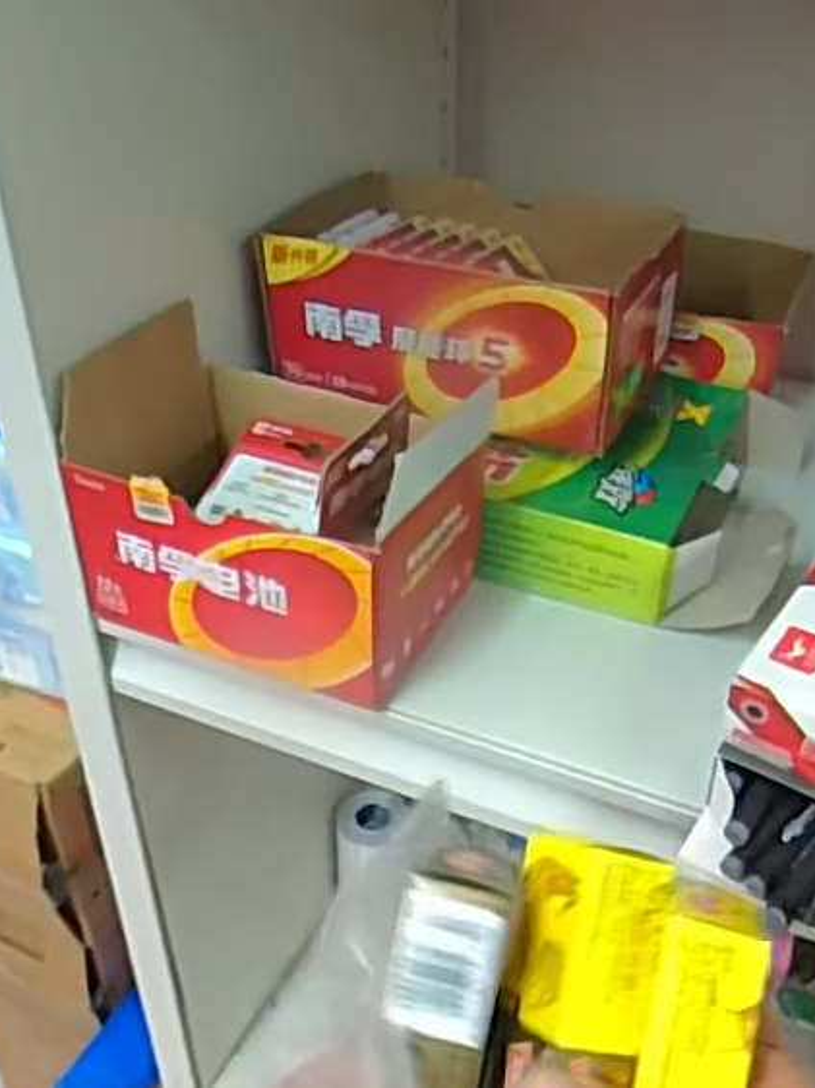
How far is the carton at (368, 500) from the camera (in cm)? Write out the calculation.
Edge pixels: (60, 446), (476, 559)
Physical size ~ 21.2 cm
Size in the image = sqrt((476 - 60)**2 + (559 - 446)**2) = 431 px
Focal length ~ 1080 px
Distance from the camera = focal length * physical size / size in the image = 1080 * 21.2 / 431 = 53.1 cm
